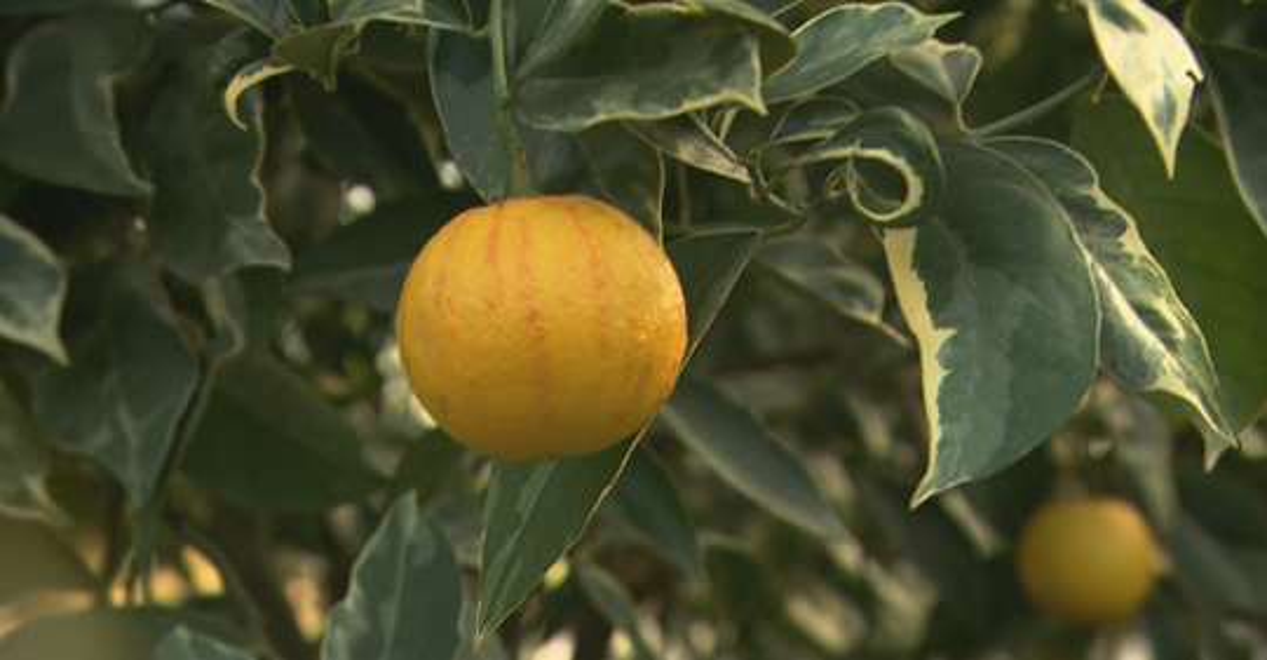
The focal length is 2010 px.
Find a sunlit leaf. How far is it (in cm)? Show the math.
Position in the image: (585, 482)
Opposite edges: (477, 632), (740, 233)
Span in the image = √((740 - 477)² + (632 - 233)²) = 478 px
Physical span ≈ 11.8 cm
Distance from the camera = focal length · physical span / span in the image = 2010 · 11.8 / 478 = 49.6 cm
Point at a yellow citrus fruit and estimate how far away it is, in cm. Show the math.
Position in the image: (543, 327)
Opposite edges: (400, 339), (683, 315)
Span in the image = √((683 - 400)² + (339 - 315)²) = 284 px
Physical span ≈ 6.3 cm
Distance from the camera = focal length · physical span / span in the image = 2010 · 6.3 / 284 = 44.6 cm
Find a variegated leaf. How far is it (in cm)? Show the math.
Position in the image: (996, 318)
Opposite edges: (991, 473), (996, 153)
Span in the image = √((996 - 991)² + (473 - 153)²) = 320 px
Physical span ≈ 7.1 cm
Distance from the camera = focal length · physical span / span in the image = 2010 · 7.1 / 320 = 44.6 cm
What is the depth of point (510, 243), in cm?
44.4
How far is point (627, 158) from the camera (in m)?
0.50
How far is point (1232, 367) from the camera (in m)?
0.54
